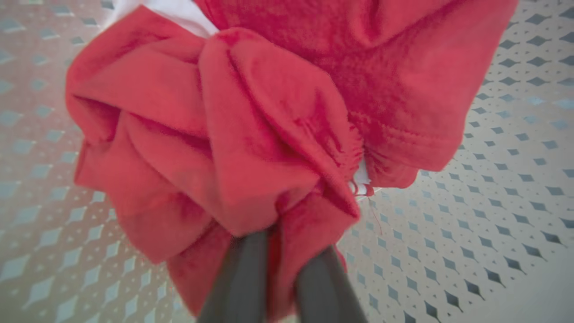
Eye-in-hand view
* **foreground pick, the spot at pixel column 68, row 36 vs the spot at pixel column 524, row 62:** the spot at pixel column 68, row 36
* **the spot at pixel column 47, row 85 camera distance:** 0.093 m
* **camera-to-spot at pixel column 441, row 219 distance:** 0.146 m
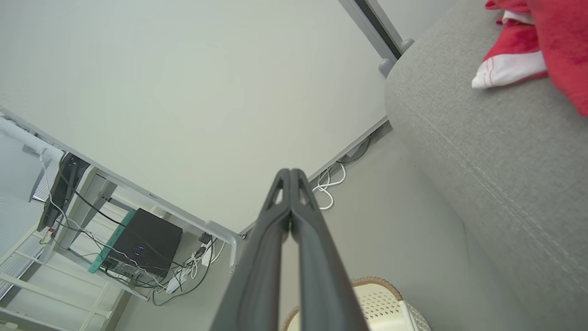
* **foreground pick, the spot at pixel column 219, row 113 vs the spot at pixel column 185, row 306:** the spot at pixel column 219, row 113
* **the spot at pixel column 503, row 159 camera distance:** 0.180 m
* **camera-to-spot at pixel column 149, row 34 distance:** 0.605 m
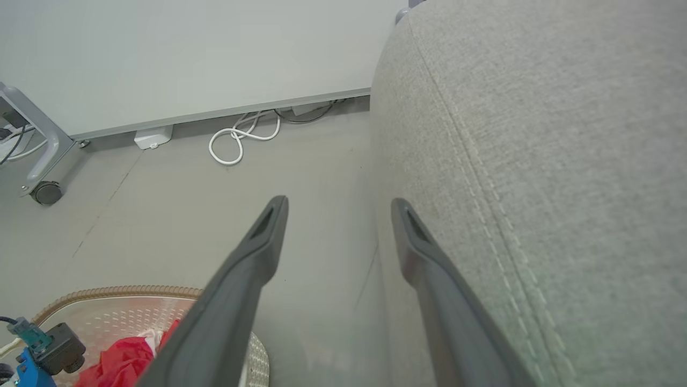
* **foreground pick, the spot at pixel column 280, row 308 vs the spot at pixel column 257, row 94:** the spot at pixel column 280, row 308
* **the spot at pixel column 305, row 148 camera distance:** 0.664 m
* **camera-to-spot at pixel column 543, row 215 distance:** 0.092 m
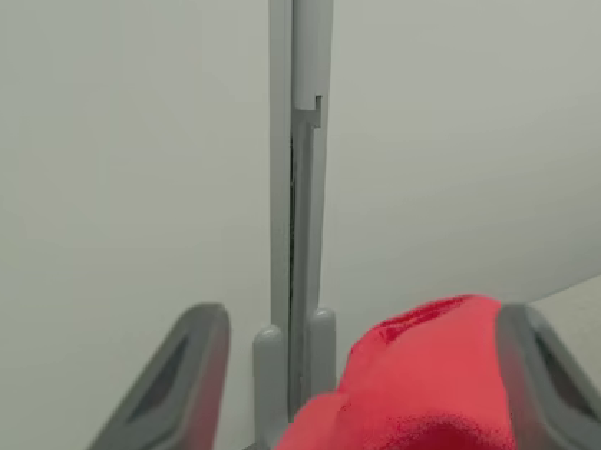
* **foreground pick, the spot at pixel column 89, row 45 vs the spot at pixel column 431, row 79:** the spot at pixel column 89, row 45
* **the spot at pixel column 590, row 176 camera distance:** 1.108 m
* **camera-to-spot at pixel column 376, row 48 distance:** 0.779 m
